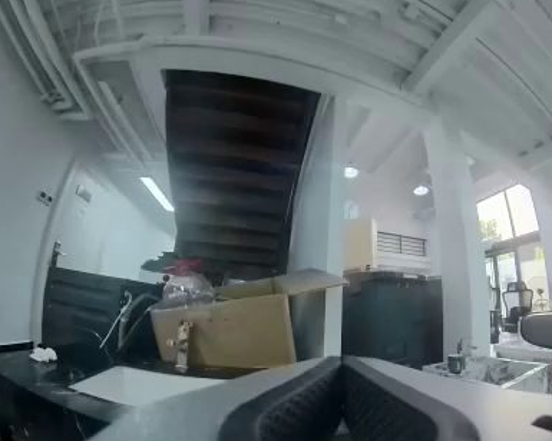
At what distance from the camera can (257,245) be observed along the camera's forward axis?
288.5 centimetres

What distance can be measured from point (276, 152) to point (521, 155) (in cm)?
314.4

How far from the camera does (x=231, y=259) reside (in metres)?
3.034

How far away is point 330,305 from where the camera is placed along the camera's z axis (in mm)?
1057

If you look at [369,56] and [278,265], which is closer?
[369,56]

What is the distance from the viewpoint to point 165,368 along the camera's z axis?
65.9 cm

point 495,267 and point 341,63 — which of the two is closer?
point 341,63

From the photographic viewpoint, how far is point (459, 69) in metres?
1.270

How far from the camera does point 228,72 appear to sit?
160.8 centimetres

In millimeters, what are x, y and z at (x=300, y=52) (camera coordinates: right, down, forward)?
(106, -1235, 1419)

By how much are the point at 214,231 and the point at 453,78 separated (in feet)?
10.213

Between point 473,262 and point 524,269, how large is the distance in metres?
4.153

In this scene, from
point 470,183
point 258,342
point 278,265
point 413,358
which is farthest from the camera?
point 278,265

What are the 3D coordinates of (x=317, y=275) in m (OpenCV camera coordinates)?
(0.210, 0.287, 1.088)

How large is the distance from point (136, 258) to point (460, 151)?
4789 millimetres

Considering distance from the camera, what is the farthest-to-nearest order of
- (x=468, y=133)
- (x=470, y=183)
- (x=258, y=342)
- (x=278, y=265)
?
(x=278, y=265) > (x=468, y=133) > (x=470, y=183) > (x=258, y=342)

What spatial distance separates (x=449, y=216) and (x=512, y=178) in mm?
1868

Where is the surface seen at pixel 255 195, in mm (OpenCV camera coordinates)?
(-231, -287, 2559)

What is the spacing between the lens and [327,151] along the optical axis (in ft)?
5.142

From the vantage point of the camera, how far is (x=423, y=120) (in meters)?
1.569

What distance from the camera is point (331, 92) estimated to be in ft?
5.324

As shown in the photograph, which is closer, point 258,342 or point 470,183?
point 258,342

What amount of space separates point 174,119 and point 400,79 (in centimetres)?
201.9
